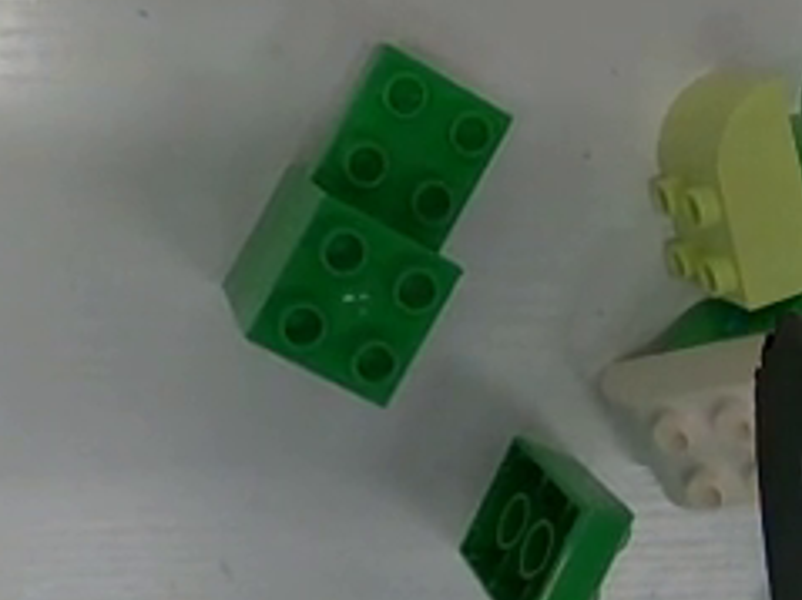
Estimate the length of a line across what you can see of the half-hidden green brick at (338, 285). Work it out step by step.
Actual size ≈ 3.0 cm
Endpoints: (295, 362), (375, 222)
Apparent size = √((375 - 295)² + (362 - 222)²) = 161 px
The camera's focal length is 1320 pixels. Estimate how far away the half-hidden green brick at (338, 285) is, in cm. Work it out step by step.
Depth = focal length · actual size / apparent size = 1320 · 3.0 / 161 = 24.6 cm
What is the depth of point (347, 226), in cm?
24.6
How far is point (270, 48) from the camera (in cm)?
28.8
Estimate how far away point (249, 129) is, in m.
0.290
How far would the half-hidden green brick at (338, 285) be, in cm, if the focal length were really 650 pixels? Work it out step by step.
Depth = focal length · actual size / apparent size = 650 · 3.0 / 161 = 12.1 cm
